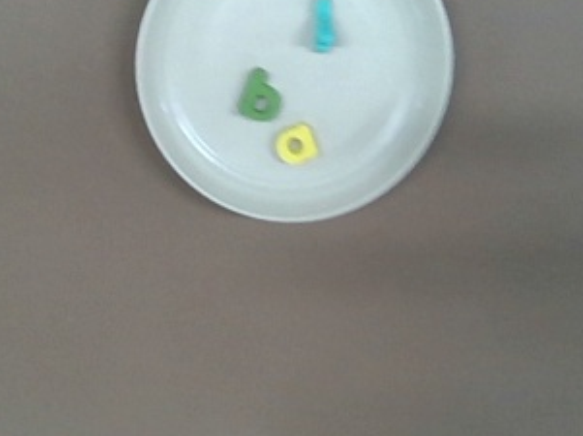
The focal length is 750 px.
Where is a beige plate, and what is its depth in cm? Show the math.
Pixel: (186, 140)
Opposite edges: (134, 64), (452, 64)
Apparent span = 452 − 134 = 318 px
Physical span ≈ 19.9 cm
Depth = focal length × physical span / apparent span = 750 × 19.9 / 318 = 46.9 cm
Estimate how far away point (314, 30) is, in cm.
48.1
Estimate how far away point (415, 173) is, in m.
0.513
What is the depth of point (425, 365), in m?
0.555
